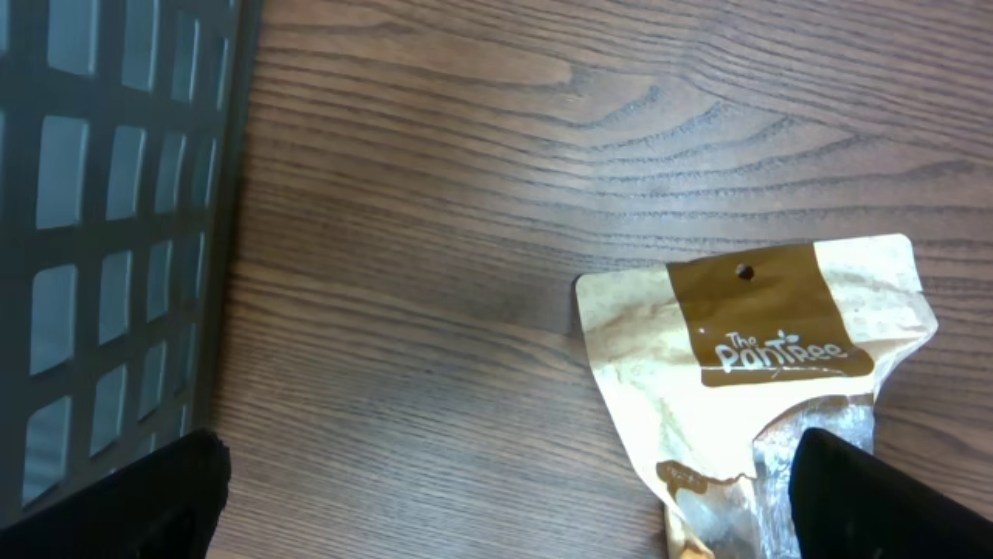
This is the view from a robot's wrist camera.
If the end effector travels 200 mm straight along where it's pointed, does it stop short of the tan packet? no
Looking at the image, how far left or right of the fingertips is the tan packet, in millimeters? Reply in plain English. Taken left-right from the claw, the tan packet is located 107 mm to the right.
